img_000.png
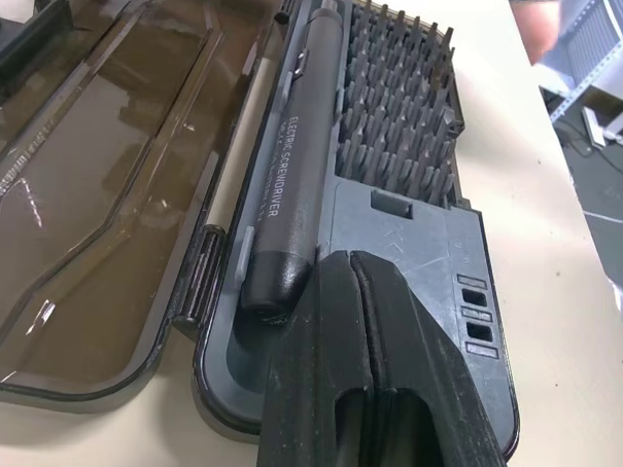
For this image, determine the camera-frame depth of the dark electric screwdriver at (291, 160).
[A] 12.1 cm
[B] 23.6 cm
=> A
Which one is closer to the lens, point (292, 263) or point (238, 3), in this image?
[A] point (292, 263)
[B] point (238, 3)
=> A
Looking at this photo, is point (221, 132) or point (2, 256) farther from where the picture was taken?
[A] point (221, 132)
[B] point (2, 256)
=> A
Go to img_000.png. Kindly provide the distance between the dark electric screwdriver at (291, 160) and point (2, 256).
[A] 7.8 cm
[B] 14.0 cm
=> A
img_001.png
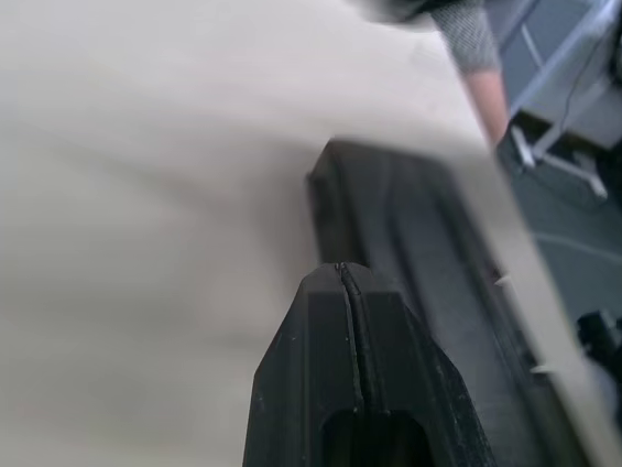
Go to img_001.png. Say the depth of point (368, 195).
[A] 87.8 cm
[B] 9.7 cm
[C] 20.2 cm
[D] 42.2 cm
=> C
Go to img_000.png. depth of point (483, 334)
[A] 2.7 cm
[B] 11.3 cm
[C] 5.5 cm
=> B
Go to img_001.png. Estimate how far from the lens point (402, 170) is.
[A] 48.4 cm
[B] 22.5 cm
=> B
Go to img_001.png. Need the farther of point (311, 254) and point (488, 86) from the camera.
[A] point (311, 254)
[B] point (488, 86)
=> B
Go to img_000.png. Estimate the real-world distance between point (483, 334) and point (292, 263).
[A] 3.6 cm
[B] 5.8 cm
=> B
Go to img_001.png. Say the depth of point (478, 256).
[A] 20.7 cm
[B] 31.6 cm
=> A
